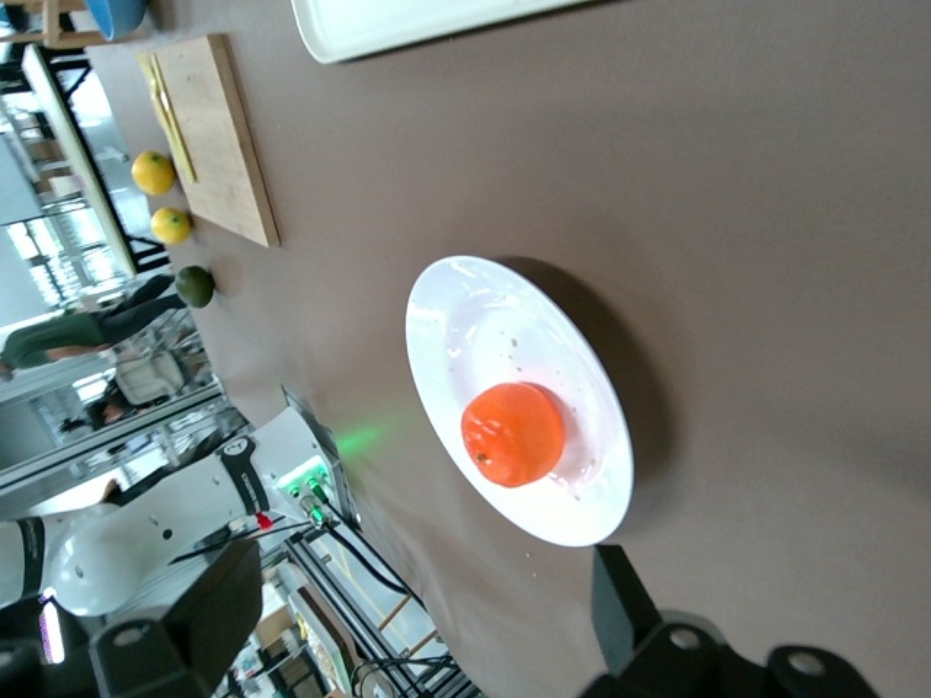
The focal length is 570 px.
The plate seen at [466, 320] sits 41.8 cm from the camera.
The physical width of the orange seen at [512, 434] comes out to 7.2 cm.
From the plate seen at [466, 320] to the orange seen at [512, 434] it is 9.9 cm.
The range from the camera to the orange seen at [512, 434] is 36.1 cm.
